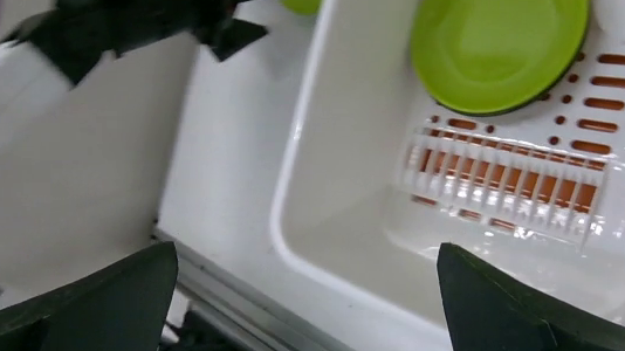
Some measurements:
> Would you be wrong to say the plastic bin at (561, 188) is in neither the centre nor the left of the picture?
no
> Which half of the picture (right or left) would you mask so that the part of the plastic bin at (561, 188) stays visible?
left
